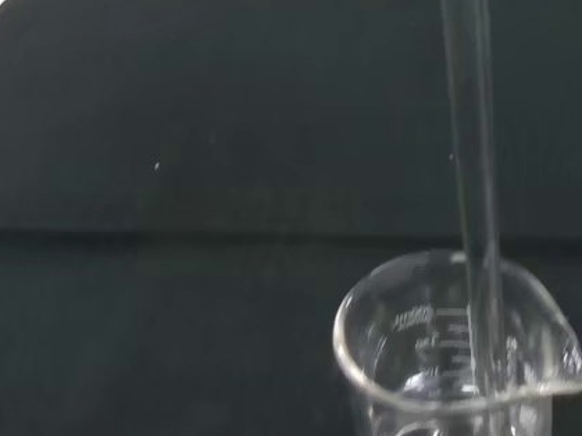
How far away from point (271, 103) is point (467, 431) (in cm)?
35.0

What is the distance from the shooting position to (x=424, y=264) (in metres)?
0.279

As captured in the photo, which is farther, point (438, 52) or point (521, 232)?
point (438, 52)

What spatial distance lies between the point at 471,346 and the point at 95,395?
18.0 cm

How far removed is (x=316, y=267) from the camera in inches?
16.75

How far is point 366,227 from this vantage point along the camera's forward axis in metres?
0.443

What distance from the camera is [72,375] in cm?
39.7

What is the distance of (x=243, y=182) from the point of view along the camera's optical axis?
492 millimetres

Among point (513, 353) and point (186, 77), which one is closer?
point (513, 353)

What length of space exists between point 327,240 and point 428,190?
6.4 cm

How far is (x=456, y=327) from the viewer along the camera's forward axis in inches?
11.48

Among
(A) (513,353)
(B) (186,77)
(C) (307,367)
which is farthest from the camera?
(B) (186,77)

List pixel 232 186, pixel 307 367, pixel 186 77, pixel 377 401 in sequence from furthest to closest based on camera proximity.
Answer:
1. pixel 186 77
2. pixel 232 186
3. pixel 307 367
4. pixel 377 401

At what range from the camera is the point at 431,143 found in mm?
489

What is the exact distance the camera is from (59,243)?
1.561 ft

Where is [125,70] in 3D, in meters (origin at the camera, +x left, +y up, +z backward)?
(0.118, 0.106, -0.619)

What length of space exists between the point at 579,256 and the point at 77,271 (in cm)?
25.6

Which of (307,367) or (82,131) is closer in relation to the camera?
(307,367)

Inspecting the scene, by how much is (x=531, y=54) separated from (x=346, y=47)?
4.93 inches

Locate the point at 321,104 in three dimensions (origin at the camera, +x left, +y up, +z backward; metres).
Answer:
(-0.019, 0.072, -0.541)

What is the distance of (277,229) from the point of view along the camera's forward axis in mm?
453

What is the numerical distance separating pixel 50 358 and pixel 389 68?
28.9cm

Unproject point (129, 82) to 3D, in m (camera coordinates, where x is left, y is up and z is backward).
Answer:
(0.113, 0.095, -0.605)
